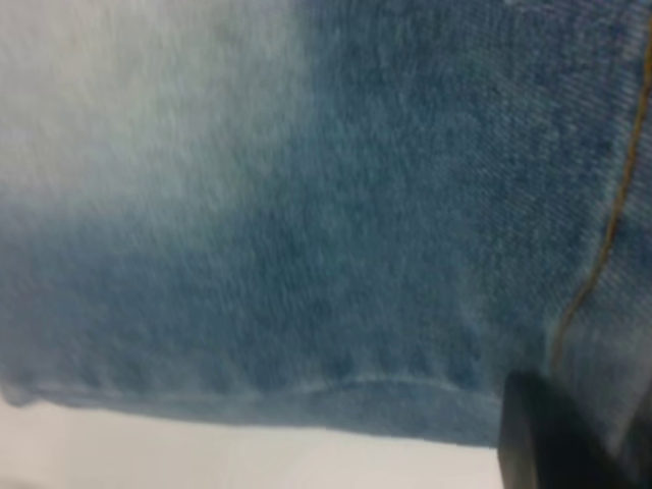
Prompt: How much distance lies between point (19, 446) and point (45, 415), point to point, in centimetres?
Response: 4 centimetres

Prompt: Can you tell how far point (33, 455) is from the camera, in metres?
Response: 0.29 metres

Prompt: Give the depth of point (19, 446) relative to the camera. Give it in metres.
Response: 0.29 metres

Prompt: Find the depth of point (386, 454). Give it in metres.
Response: 0.16 metres

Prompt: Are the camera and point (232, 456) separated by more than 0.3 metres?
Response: no

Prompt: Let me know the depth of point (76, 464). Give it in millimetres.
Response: 264 millimetres

